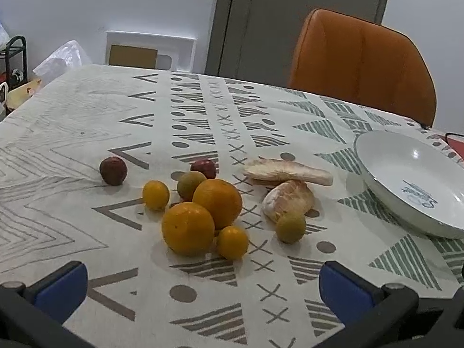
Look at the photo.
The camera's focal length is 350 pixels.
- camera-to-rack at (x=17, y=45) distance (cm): 163.9
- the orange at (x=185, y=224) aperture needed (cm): 3.8
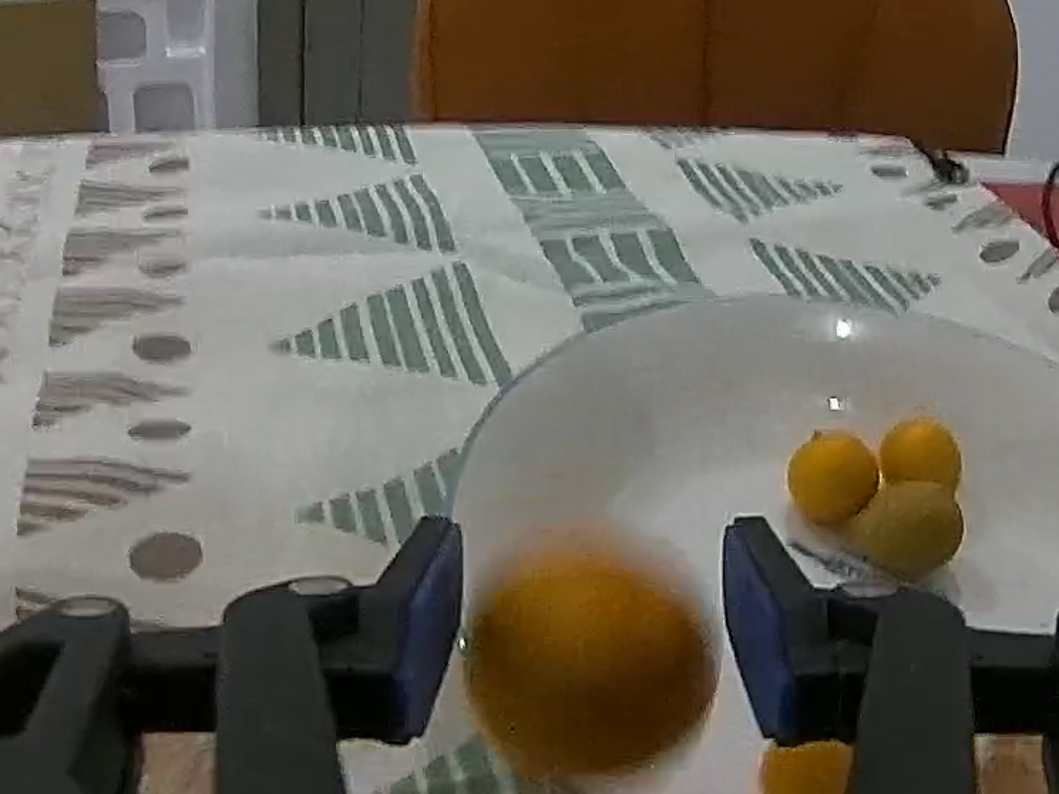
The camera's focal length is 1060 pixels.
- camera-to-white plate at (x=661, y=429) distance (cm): 28.8
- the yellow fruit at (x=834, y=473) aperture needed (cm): 2.5
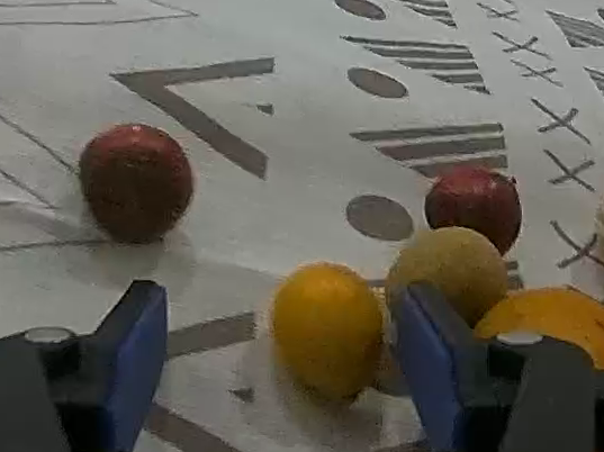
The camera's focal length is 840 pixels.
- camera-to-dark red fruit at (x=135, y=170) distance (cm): 17.8
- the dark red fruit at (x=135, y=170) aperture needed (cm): 2.4
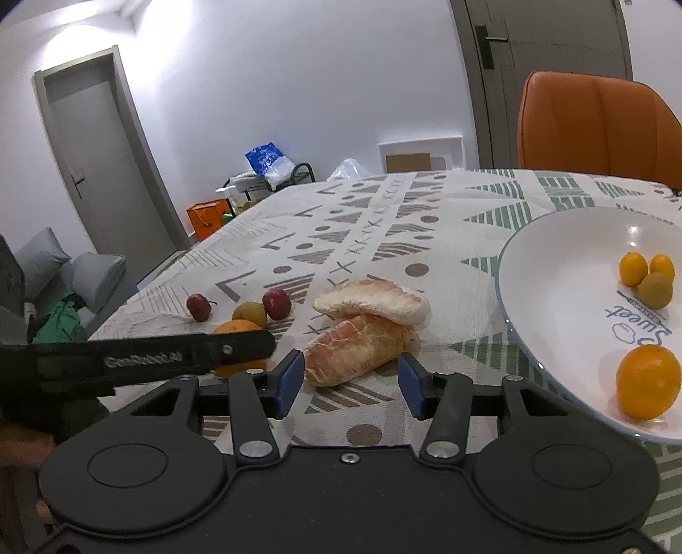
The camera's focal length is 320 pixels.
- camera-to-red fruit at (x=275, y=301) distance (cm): 24.6
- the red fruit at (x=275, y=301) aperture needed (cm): 2.2
